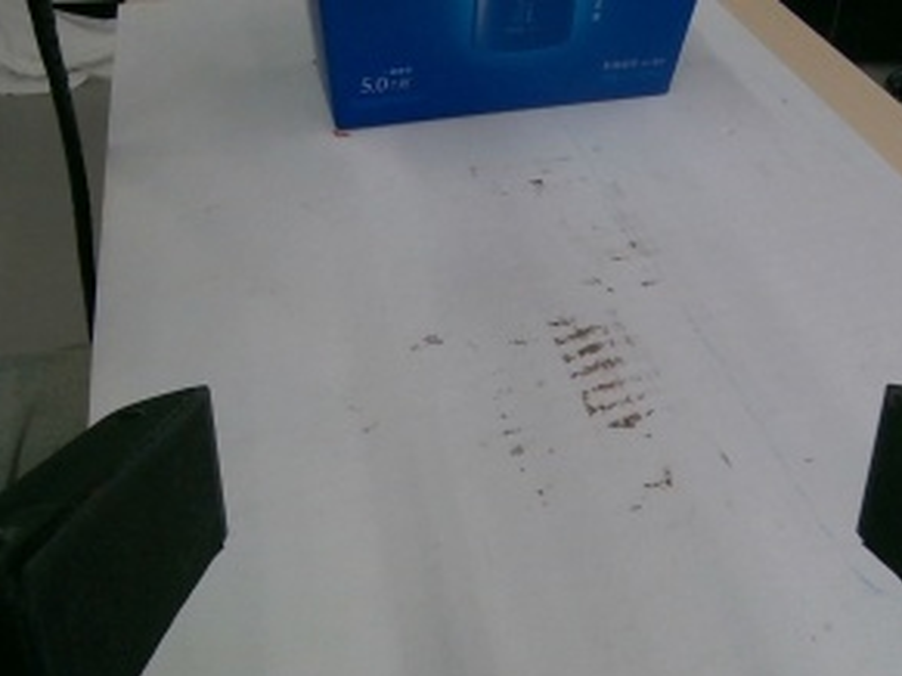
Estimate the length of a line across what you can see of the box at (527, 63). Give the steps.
True size ≈ 24.1 cm
Opposite edges: (323, 63), (674, 63)
Apparent size = 674 - 323 = 351 px
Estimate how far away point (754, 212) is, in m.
0.416
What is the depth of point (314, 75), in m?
0.483
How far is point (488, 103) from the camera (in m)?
0.459
